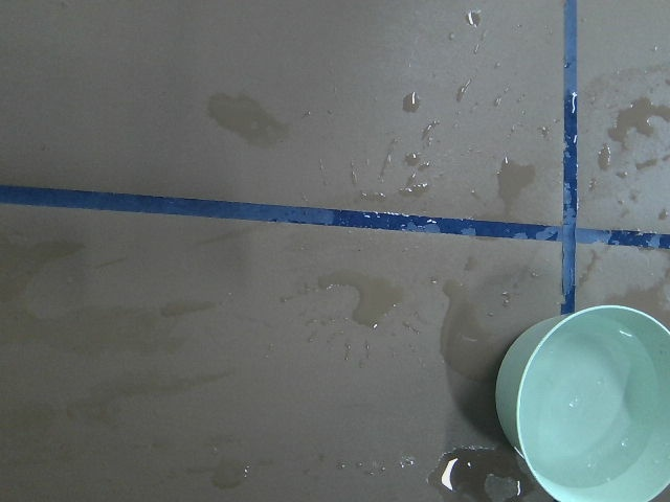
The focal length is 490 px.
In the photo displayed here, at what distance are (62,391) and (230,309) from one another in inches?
3.90

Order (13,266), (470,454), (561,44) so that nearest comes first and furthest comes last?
(13,266)
(470,454)
(561,44)

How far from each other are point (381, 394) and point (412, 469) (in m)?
0.051

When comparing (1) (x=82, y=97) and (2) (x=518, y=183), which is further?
(2) (x=518, y=183)

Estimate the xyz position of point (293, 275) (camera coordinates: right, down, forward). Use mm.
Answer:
(-25, 13, 290)

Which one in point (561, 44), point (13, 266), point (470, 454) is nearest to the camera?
point (13, 266)

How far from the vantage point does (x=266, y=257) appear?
28.7 centimetres

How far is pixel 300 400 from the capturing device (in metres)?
0.289

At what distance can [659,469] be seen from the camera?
294 millimetres

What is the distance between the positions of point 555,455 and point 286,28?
1.032ft

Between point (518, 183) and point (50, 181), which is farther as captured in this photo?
point (518, 183)

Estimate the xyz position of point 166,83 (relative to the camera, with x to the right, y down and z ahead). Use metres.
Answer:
(-0.097, -0.098, 0.279)

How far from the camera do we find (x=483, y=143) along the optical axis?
1.042 ft

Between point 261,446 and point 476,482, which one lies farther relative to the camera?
point 476,482

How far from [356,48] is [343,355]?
0.189m

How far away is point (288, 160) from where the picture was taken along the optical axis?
0.292 meters

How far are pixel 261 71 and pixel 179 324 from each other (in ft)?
0.512

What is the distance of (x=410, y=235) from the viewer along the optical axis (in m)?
0.306

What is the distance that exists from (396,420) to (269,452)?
79 mm

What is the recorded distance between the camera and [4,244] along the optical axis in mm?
260

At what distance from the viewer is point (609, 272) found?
0.333 metres

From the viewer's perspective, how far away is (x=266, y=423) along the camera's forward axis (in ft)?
0.933

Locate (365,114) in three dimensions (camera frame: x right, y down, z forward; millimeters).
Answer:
(19, -87, 302)
